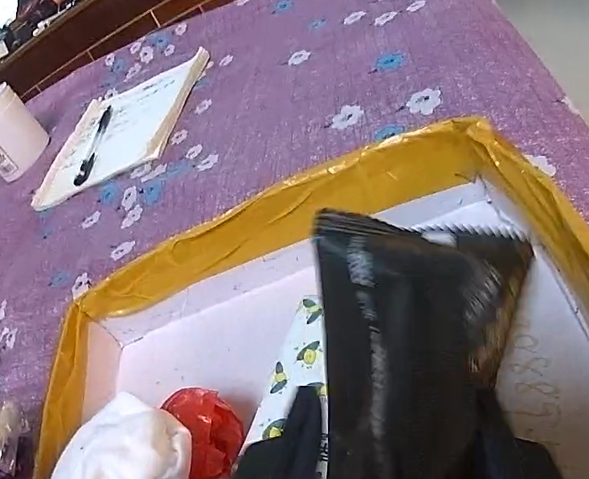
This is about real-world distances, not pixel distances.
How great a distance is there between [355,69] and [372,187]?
0.190 meters

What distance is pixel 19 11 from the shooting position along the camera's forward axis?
115.8cm

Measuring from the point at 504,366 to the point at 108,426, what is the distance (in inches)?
5.43

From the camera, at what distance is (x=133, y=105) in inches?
20.75

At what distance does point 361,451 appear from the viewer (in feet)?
0.304

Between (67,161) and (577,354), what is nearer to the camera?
(577,354)

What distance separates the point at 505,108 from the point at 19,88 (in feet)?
4.534

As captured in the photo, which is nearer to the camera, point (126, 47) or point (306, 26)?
point (306, 26)

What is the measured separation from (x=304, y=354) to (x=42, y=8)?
139.4 cm

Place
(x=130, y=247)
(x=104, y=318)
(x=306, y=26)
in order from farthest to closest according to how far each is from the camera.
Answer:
(x=306, y=26) → (x=130, y=247) → (x=104, y=318)

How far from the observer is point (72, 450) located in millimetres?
144

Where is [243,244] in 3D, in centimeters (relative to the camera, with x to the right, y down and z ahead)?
(-2.4, 0.2, 23.3)

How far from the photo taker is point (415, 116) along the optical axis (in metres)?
0.291

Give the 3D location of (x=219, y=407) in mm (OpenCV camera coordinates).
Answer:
(-30, 62, 177)

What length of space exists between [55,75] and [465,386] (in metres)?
1.404

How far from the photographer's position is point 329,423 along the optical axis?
102 millimetres

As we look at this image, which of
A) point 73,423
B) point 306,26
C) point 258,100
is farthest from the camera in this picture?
point 306,26

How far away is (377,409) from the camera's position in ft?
0.313

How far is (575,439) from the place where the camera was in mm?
129

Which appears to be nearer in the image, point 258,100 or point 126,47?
point 258,100

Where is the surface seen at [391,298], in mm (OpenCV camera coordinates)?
(21, 13, 105)

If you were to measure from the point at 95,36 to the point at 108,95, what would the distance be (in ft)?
2.320

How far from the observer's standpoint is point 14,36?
118.1 cm
